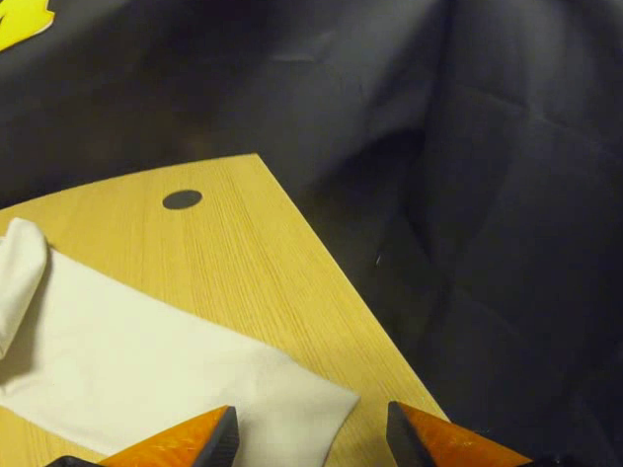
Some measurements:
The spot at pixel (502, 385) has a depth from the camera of 0.41 m.
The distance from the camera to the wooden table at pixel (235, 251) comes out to 0.30 m.
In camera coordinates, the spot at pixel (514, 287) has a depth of 0.40 m.
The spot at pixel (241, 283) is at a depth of 0.26 m.
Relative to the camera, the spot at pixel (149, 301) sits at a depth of 0.23 m.
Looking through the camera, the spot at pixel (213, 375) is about 0.18 m away.
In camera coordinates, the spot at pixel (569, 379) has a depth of 0.31 m.
